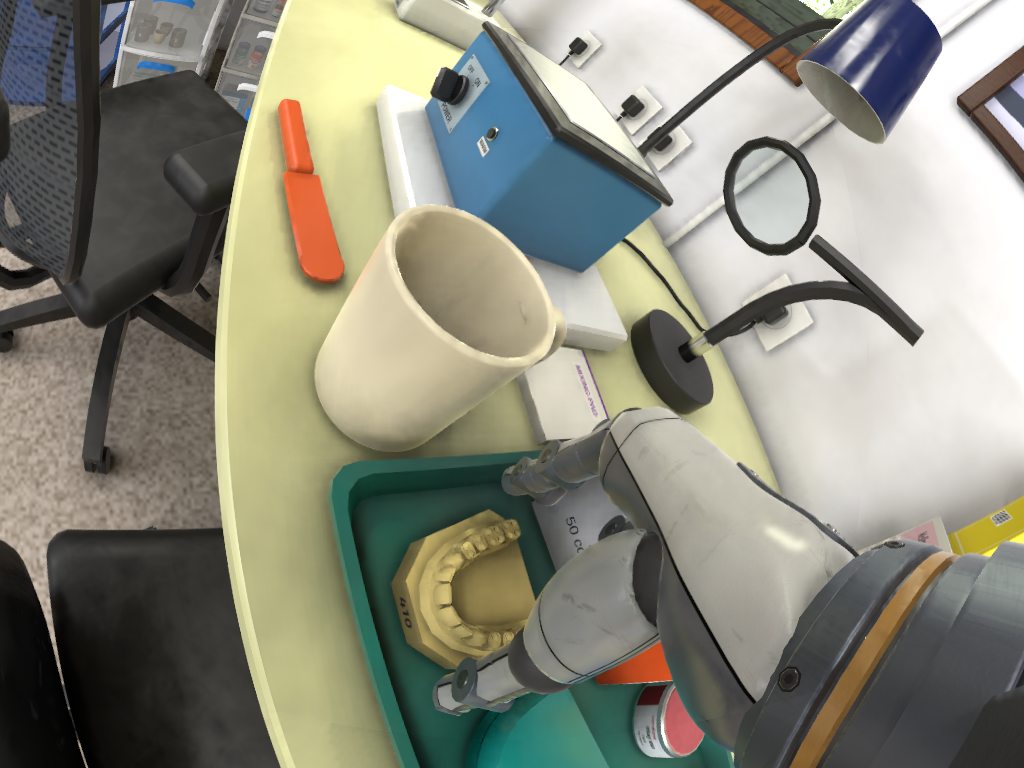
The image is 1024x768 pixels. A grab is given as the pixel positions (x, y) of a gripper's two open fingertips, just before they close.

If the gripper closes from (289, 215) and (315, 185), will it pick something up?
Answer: No

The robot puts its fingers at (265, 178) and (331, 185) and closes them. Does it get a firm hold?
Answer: Yes

